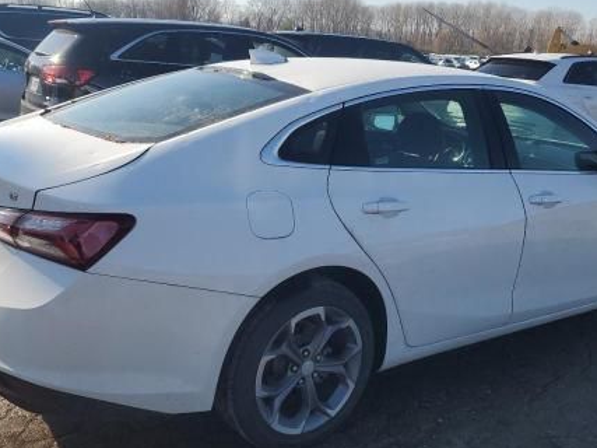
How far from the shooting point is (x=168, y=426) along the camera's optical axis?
131 inches

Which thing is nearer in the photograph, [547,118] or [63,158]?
[63,158]

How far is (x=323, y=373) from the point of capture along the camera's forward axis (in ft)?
10.5

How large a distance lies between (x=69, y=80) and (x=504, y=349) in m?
5.48

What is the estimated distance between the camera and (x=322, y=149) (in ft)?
10.2

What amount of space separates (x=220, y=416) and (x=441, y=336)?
1.13 meters

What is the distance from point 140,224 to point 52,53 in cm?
623

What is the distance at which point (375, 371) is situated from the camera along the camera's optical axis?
344 cm

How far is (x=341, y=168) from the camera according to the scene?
3115mm

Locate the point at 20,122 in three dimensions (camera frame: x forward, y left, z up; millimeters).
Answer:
(3613, 1308, 477)

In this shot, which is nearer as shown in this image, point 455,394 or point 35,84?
point 455,394

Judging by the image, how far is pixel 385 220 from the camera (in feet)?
10.4

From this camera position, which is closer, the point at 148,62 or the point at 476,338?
the point at 476,338

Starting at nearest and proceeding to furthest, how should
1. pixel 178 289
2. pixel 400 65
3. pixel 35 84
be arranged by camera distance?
pixel 178 289
pixel 400 65
pixel 35 84

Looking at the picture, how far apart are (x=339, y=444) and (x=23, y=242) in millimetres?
1546

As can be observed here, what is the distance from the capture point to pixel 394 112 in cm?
344

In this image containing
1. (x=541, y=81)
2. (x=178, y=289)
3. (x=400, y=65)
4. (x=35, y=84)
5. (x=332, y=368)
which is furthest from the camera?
(x=541, y=81)

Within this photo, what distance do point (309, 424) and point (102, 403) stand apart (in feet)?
2.99

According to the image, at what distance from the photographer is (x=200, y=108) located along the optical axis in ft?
10.9

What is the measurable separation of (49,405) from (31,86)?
6414 mm

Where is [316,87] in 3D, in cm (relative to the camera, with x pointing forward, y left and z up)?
(333, -8, 60)

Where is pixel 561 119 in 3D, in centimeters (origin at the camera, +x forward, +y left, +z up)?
(412, -145, 57)

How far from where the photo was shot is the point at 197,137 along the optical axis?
115 inches
